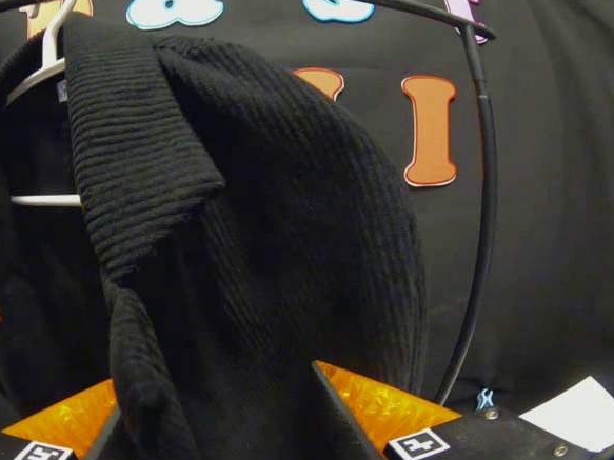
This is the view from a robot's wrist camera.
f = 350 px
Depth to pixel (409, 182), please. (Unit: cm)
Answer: 83.9
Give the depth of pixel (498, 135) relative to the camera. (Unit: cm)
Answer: 87.3
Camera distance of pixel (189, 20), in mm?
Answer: 634
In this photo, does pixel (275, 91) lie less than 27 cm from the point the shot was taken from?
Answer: Yep
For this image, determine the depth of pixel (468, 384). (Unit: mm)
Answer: 1078
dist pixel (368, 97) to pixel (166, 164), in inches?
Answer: 31.0
